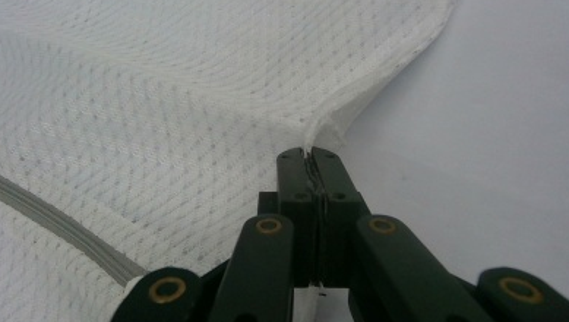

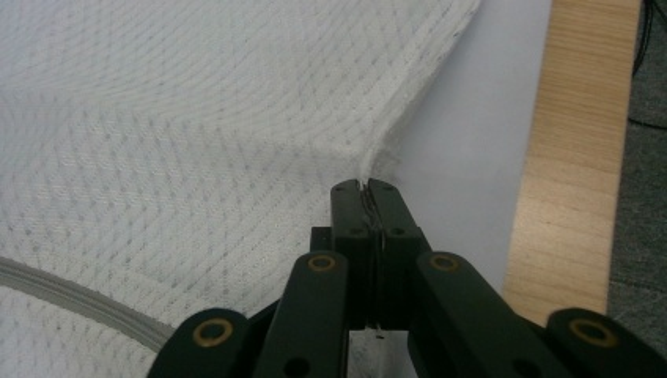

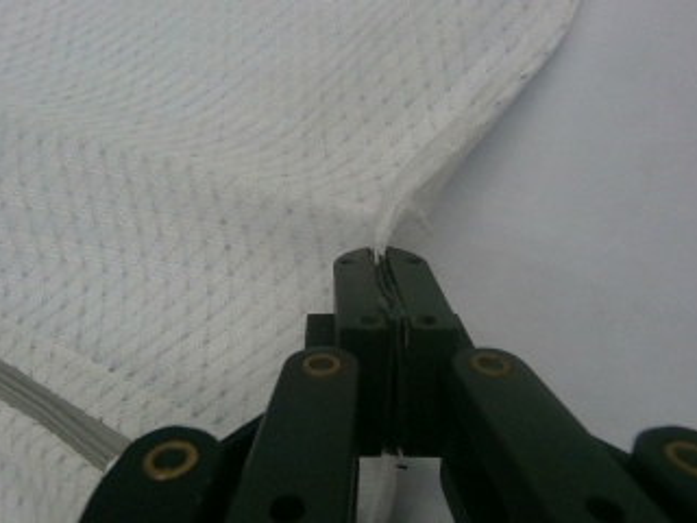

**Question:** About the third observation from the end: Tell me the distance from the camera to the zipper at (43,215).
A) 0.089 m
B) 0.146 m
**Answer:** B

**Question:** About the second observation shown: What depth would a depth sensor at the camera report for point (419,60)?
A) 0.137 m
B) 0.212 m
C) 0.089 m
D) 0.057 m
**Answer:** A

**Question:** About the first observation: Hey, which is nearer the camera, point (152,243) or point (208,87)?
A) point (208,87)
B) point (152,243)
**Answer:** B

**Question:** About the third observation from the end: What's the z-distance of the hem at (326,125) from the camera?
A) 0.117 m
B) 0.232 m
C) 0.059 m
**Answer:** A

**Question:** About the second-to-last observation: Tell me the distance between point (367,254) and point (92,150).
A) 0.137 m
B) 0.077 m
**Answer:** A

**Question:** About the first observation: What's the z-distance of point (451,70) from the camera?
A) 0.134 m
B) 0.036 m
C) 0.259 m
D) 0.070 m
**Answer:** A

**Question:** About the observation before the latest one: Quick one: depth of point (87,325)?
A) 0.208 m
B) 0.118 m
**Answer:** B

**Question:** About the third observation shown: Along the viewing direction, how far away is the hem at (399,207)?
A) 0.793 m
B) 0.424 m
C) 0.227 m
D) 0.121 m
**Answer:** D

